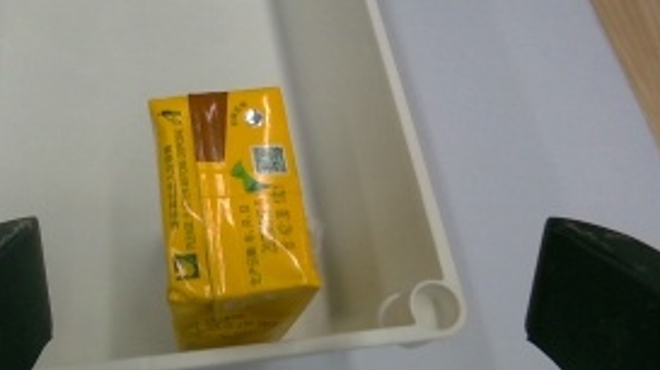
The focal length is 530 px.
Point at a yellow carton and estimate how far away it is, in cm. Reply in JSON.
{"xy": [242, 286], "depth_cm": 13.3}
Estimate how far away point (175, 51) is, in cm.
29.6
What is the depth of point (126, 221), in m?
0.250
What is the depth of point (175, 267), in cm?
13.4
